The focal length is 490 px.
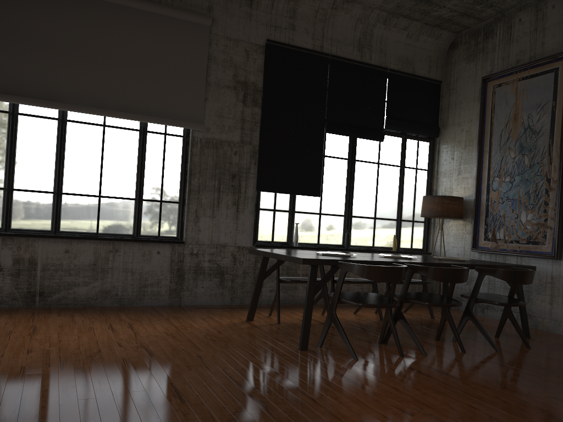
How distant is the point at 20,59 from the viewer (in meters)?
6.52

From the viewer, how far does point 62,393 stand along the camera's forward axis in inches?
141

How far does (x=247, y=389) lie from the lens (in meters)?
3.93

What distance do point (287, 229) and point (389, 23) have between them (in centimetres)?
424

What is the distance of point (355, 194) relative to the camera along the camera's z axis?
354 inches

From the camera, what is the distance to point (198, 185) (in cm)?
763

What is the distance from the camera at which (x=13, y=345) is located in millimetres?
4760

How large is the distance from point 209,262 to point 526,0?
264 inches

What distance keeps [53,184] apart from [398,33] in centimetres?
656

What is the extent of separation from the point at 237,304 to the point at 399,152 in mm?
4286

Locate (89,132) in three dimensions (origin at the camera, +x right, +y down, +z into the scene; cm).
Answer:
(-277, -136, 703)

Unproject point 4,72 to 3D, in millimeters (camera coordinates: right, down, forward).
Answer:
(-3667, -2036, 6443)

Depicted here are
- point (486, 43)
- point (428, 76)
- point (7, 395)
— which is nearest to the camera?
point (7, 395)

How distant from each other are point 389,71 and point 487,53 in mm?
1722

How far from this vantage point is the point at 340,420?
11.2 feet

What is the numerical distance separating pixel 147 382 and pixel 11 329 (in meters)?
2.40

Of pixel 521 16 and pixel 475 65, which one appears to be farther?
pixel 475 65

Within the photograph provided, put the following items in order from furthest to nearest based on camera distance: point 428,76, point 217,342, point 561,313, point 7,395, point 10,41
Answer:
1. point 428,76
2. point 561,313
3. point 10,41
4. point 217,342
5. point 7,395

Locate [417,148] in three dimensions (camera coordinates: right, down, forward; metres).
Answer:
(2.67, -1.54, 9.57)

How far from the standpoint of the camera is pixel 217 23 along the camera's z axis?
25.2 feet

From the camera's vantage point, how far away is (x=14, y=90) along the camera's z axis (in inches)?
255

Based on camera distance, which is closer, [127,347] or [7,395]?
[7,395]

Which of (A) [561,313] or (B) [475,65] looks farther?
(B) [475,65]
